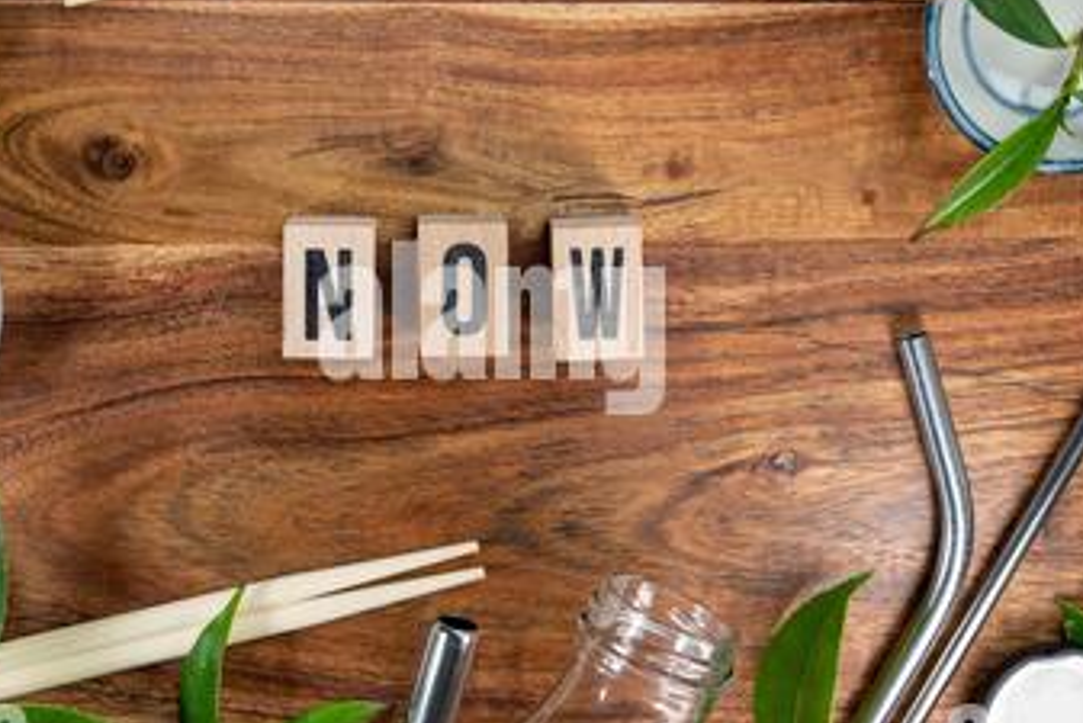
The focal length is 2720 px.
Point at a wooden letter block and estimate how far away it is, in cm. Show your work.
Pixel: (464, 287)
Edge pixels: (461, 216), (467, 361)
Span in pixels = √((467 − 461)² + (361 − 216)²) = 145 px
Physical span ≈ 3.7 cm
Depth = focal length × physical span / span in pixels = 2720 × 3.7 / 145 = 69.4 cm
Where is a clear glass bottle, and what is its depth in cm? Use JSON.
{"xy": [615, 714], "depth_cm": 64.8}
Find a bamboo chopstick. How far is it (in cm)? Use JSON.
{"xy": [184, 641], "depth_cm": 68.9}
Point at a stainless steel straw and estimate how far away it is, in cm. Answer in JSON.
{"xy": [1023, 541], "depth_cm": 69.3}
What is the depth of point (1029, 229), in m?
0.702
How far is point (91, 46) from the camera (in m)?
0.690
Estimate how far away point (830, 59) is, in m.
0.695
